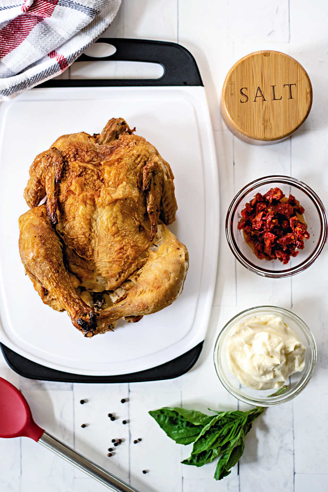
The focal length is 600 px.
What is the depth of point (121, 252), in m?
0.500
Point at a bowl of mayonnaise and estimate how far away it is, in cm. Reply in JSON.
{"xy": [265, 355], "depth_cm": 53.4}
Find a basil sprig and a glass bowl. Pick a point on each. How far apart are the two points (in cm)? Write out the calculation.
Basil sprig: at (209, 435), depth: about 56.9 cm
Glass bowl: at (291, 381), depth: about 57.7 cm
Difference in the image plane: about 9.3 cm
Depth difference = 57.7 - 56.9 = 0.8 cm
Total distance = sqrt(difference in the image plane^2 + depth difference^2) = sqrt(9.3^2 + 0.8^2) = 9.3 cm
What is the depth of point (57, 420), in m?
0.591
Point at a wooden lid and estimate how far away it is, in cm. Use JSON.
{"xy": [266, 97], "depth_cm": 55.5}
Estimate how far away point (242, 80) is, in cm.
55.4
